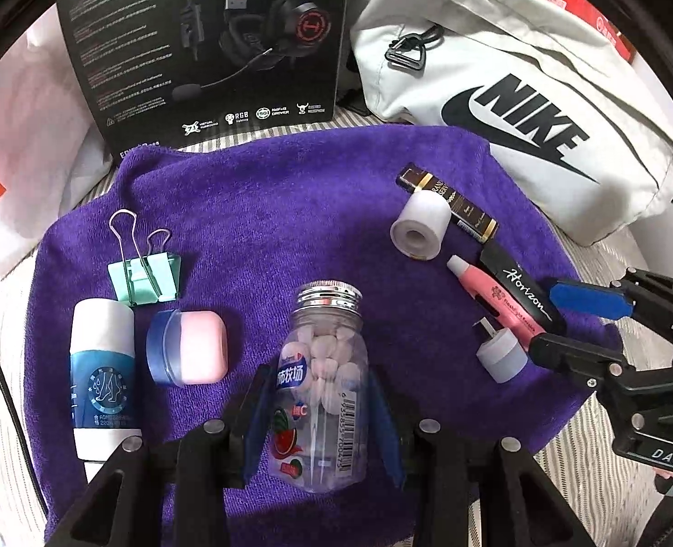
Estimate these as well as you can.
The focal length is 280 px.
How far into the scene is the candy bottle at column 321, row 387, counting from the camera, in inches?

3.5

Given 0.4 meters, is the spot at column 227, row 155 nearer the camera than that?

yep

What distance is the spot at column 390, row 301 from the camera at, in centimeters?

14.7

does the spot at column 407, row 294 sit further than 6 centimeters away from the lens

yep

